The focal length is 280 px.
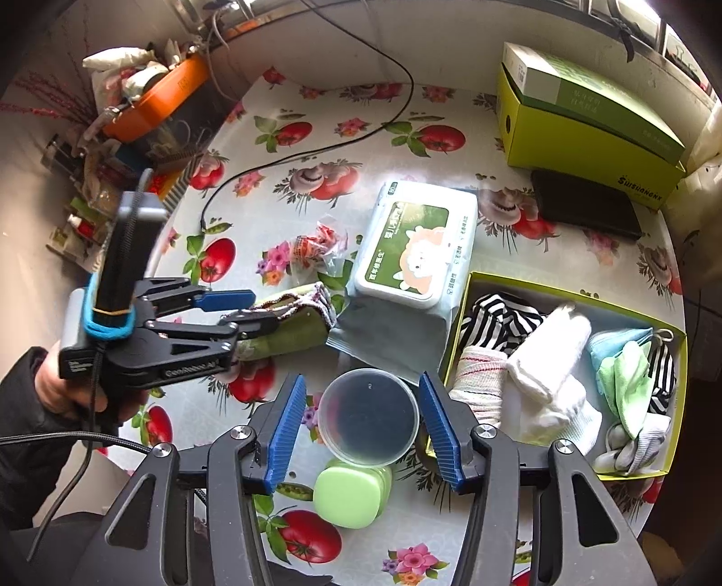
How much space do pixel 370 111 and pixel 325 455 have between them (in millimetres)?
487

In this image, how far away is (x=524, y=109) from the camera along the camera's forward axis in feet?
0.659

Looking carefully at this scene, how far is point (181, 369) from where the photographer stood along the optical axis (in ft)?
0.449

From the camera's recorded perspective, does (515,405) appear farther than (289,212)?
No

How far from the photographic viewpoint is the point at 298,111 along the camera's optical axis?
1.366ft

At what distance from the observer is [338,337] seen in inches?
9.01

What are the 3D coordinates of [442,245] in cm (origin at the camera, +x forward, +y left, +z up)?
(19.7, -6.1, 4.5)

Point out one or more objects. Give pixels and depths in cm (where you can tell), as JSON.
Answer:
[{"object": "white roll", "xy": [548, 356], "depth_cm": 16.7}, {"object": "yellow-green box", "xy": [630, 315]}, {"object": "black cable", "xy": [316, 151]}, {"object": "small snack wrapper", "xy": [318, 246], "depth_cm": 27.2}, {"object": "black wallet", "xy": [585, 208], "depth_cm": 23.4}, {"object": "lime carton", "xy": [583, 150]}]

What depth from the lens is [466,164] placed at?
299 mm

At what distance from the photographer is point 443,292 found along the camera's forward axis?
187 mm

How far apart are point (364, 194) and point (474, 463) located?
1.005ft

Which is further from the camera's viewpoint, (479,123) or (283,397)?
(479,123)

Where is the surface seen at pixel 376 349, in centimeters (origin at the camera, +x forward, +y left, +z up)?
(21.9, -1.3, -3.4)

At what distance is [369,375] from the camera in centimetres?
18.4

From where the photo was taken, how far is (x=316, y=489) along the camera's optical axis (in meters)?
0.164

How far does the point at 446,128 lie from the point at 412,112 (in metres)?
0.071

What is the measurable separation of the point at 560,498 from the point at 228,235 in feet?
1.350

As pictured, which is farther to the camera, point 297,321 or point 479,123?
point 479,123
